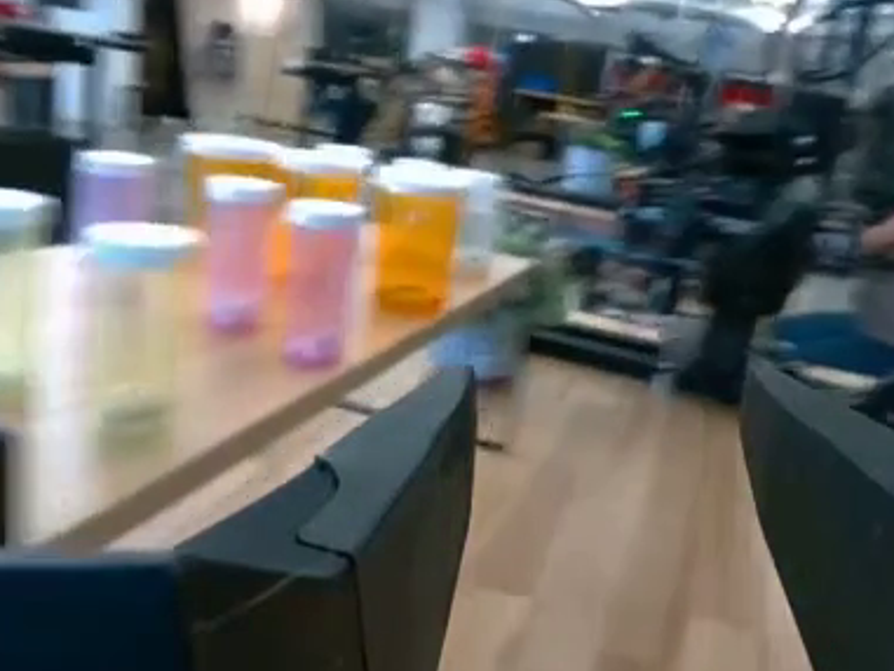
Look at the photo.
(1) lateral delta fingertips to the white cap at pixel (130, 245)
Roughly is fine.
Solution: 13 centimetres to the left to line up with the white cap at pixel (130, 245).
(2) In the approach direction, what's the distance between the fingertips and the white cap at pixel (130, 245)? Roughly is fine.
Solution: 10 centimetres from the fingertips.
